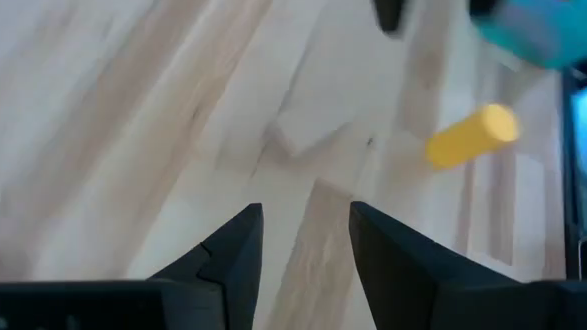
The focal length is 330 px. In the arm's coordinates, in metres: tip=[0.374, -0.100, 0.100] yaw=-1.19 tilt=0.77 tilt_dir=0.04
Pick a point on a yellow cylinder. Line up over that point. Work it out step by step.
Yellow cylinder: at (487, 131)
Spot straight below the gripper: (240, 250)
Offset right in the picture ≈ 0.154 m
Offset up in the picture ≈ 0.076 m
Picture right, in the arm's axes = (cos(yaw), sin(yaw)) = (cos(-1.19), sin(-1.19)) = (0.372, -0.928)
Picture up, in the arm's axes = (-sin(yaw), cos(yaw)) = (0.928, 0.372)
Move = offset right × picture right + offset up × picture up = 0.154 × (0.372, -0.928) + 0.076 × (0.928, 0.372) = (0.128, -0.115) m
Target = tip + move = (0.374, -0.100) + (0.128, -0.115) = (0.502, -0.215) m
Length of the move = √(0.128² + (-0.115)²) = 0.172 m
Lined up already (within 0.02 m)? 0.172 ≥ 0.02, so no
